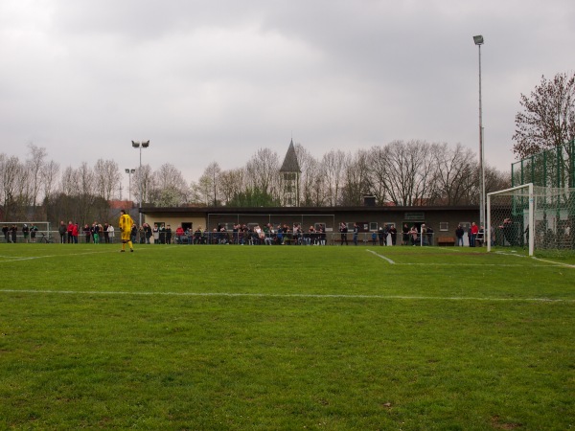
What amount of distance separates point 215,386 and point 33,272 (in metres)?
10.5

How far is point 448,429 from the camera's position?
3.82 m

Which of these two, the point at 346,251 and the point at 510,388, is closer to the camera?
the point at 510,388

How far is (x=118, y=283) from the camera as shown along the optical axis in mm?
11289

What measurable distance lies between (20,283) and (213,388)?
819cm

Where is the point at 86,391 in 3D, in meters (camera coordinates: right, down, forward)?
(-1.70, 1.49, 4.51)

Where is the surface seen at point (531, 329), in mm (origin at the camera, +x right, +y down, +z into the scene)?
(3140, 1475, 6875)

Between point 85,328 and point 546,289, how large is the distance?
861 cm

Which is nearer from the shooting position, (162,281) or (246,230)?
(162,281)

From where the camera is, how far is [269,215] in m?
48.6

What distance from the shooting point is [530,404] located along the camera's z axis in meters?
4.25

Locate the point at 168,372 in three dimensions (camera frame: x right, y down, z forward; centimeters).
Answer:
(-112, 148, 503)

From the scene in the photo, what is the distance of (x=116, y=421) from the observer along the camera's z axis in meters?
3.90

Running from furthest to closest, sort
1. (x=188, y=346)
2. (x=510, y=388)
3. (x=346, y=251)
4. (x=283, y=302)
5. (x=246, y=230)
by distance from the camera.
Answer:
(x=246, y=230)
(x=346, y=251)
(x=283, y=302)
(x=188, y=346)
(x=510, y=388)

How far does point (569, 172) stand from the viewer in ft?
82.6

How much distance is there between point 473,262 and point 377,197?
55.1 m

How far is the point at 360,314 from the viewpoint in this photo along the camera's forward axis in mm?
7848

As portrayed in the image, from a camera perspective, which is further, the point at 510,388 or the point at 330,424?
the point at 510,388

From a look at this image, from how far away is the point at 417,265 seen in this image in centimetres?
1608

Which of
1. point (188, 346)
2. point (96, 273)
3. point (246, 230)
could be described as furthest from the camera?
point (246, 230)

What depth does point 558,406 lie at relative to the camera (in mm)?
4211

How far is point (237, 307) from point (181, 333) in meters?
1.85

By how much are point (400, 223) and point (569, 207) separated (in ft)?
88.8
